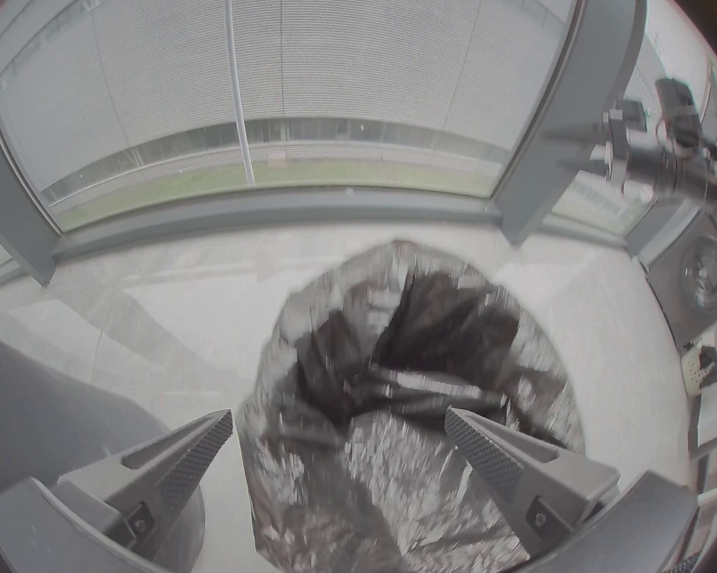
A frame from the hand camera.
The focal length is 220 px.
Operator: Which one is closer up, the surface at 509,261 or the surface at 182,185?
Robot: Pretty sure it's the surface at 182,185.
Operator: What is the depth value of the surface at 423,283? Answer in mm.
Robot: Looks like 159 mm.
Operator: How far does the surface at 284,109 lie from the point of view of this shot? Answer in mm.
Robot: I'd say 366 mm.
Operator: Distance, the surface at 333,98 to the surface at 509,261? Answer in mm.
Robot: It's about 577 mm.
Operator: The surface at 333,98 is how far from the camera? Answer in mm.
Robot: It's about 372 mm away.
